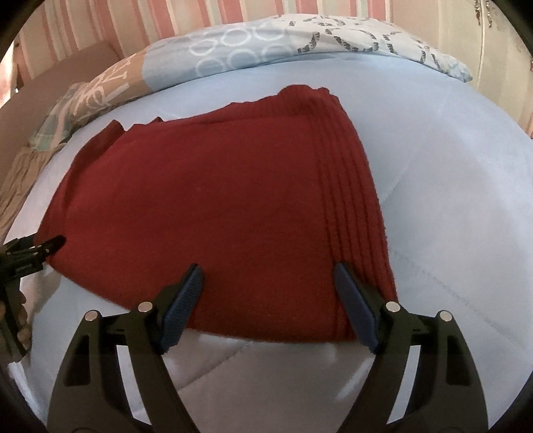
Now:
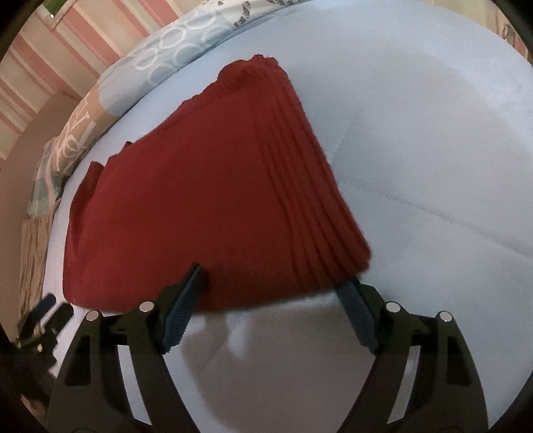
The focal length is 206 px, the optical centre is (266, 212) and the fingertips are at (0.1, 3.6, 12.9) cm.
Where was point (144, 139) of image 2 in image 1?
[178, 123]
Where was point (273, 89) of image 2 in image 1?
[340, 128]
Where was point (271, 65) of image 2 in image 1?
[337, 104]
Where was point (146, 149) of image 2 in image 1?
[179, 133]
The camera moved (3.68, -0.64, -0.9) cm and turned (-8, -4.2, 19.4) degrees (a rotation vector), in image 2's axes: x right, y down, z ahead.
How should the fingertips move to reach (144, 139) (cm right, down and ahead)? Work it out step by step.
In image 1: (178, 123)
Lens distortion: too large to triangulate
Depth ≈ 24.3 cm
Right of the camera ≈ -17.4 cm
Down from the camera ≈ -10.5 cm
Offset = (right, down, depth) - fingertips = (-17.4, -10.5, 24.3) - (0.1, 3.6, 12.9) = (-17.5, -14.1, 11.4) cm
Between the fingers? no
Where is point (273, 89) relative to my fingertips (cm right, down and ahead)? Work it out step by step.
In image 1: (340, 128)
Lens distortion: too large to triangulate
Depth ≈ 15.6 cm
Right of the camera ≈ 0.6 cm
Down from the camera ≈ -10.7 cm
Offset = (right, down, depth) - fingertips = (0.6, -10.7, 15.6) - (0.1, 3.6, 12.9) = (0.5, -14.3, 2.7) cm
Between the fingers? no
